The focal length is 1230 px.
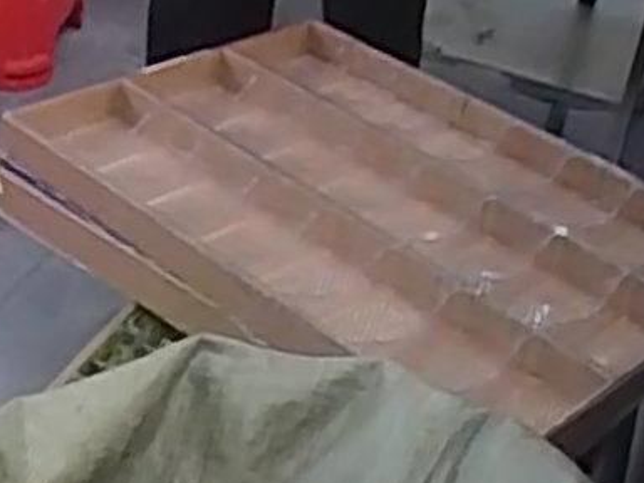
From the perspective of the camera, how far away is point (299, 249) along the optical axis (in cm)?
116.5

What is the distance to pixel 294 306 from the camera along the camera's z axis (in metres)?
1.06

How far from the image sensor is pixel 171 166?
4.147ft

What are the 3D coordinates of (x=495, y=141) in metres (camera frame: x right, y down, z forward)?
(0.186, -0.107, 1.322)

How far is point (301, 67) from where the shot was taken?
4.915ft

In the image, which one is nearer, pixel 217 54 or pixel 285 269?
pixel 285 269

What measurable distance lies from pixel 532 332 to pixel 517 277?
0.14m

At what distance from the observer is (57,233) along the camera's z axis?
1201 mm

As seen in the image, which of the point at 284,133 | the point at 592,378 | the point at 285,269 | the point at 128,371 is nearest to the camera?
the point at 128,371

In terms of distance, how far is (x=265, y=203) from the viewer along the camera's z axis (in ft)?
3.97

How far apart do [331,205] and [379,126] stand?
0.500ft

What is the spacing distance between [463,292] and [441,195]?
0.606ft

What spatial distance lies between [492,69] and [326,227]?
98.9 centimetres

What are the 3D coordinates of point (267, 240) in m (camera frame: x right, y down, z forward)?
(-0.052, -0.001, 1.177)

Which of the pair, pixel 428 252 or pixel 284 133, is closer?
pixel 428 252

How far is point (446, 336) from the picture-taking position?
1085 mm

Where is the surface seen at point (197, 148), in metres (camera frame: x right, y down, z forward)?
(-0.128, -0.095, 1.256)

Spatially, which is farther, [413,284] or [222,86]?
[222,86]

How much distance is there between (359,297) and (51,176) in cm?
33.3

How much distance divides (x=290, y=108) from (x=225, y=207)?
180mm

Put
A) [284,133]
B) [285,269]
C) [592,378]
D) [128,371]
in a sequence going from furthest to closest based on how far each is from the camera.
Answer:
[284,133], [285,269], [592,378], [128,371]

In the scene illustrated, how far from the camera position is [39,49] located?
2011 mm

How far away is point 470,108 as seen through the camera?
1.37m
